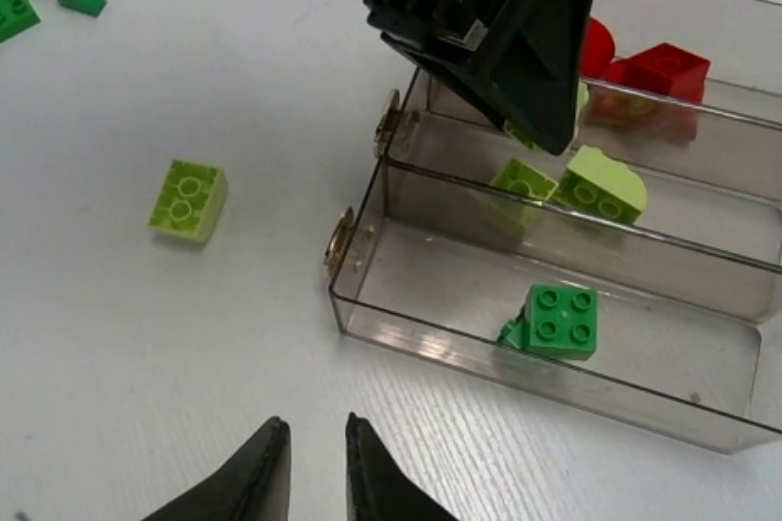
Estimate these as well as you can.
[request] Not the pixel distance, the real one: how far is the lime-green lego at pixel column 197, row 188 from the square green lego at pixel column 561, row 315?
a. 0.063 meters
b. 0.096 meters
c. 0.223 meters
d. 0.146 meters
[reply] c
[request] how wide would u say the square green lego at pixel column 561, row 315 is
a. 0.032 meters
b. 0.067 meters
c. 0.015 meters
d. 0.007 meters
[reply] a
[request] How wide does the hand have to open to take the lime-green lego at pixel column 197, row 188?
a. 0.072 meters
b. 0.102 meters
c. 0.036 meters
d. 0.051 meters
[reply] c
